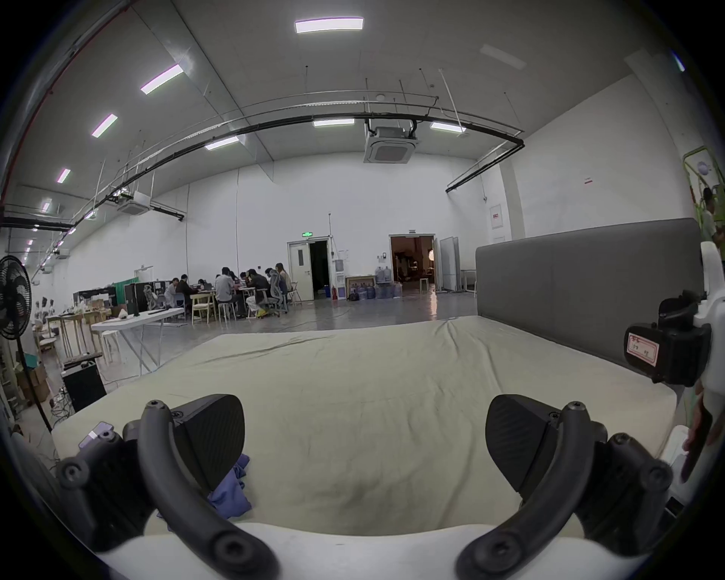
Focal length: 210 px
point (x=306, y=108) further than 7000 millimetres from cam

No

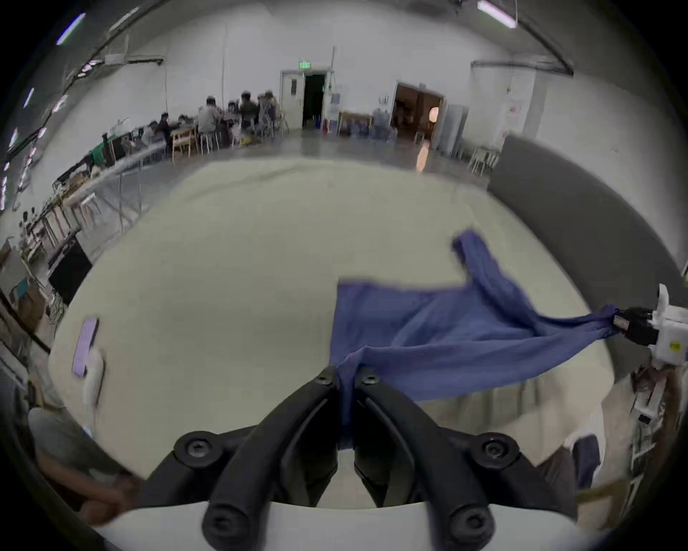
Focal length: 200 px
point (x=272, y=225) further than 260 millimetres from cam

Yes

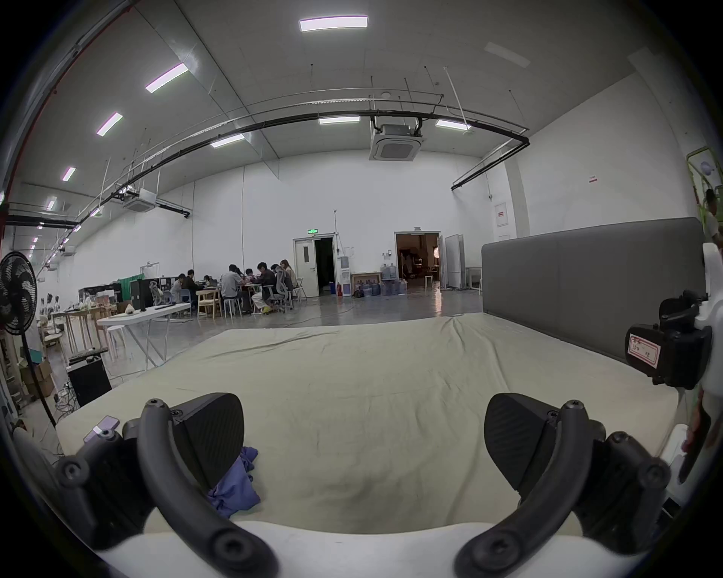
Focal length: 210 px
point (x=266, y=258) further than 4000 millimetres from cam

Yes

